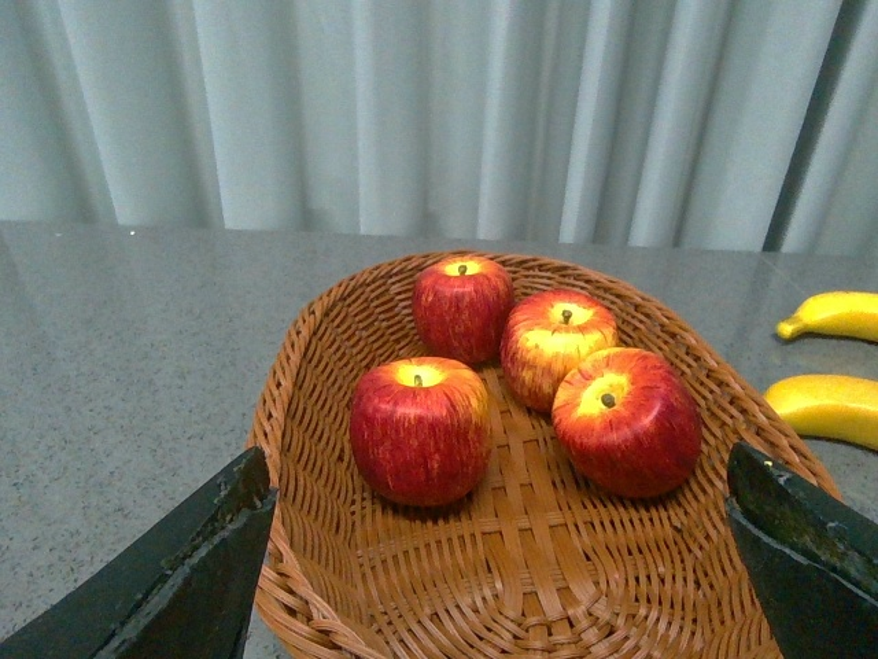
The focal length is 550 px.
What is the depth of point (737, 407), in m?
0.27
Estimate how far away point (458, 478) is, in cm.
24.5
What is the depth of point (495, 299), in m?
0.35
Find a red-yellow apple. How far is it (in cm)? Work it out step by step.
Location: (559, 326)
Opposite edges: (508, 383), (591, 298)
Size in pixels = sqrt((591 - 508)^2 + (383 - 298)^2) = 119 px
Actual size ≈ 7.3 cm
Distance from the camera = focal length * actual size / size in pixels = 550 * 7.3 / 119 = 33.7 cm
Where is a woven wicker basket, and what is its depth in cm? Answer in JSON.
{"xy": [543, 566], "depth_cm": 24.6}
